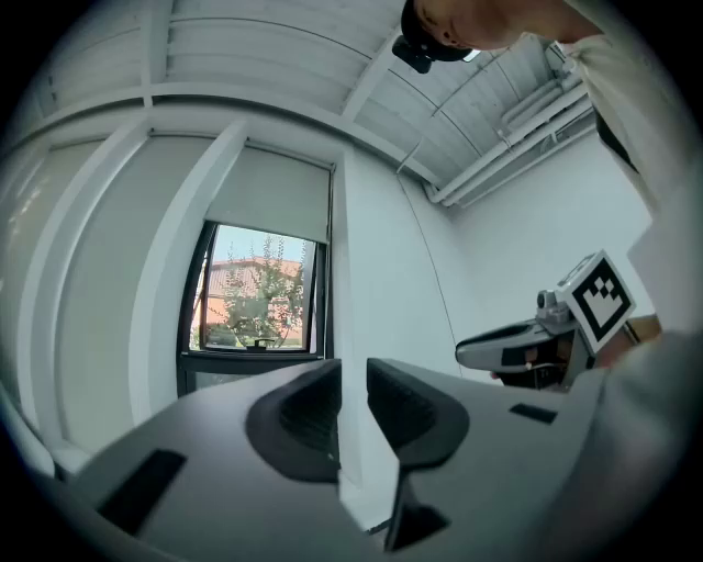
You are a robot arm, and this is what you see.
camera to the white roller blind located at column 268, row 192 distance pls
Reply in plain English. It's roughly 905 mm from the lens.
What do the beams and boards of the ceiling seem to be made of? Painted wood, it seems
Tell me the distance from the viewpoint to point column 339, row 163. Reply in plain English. The camera is 1145 mm from point column 339, row 163.
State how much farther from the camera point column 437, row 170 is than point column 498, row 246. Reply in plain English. 237 mm more distance.
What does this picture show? It shows a fisheye view past gripper jaws into a white room with a partly covered window, with a person leaning in at the right and a second gripper-like device carrying a black and white marker.
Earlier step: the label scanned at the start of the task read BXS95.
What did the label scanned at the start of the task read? The label read BXS95.
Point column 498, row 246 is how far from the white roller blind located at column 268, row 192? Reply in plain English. They're about 1994 mm apart.
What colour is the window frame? The window frame is black.
